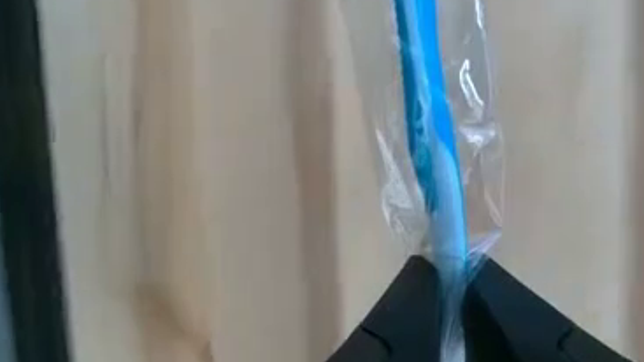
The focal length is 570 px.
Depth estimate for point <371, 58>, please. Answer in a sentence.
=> It's 0.160 metres away.
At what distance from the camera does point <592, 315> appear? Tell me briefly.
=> 0.151 metres or so.
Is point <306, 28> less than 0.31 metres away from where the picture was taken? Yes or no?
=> Yes.
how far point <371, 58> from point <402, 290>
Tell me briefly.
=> 0.090 metres
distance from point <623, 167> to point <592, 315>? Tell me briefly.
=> approx 0.042 metres
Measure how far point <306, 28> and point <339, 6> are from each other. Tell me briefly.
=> Roughly 0.012 metres.
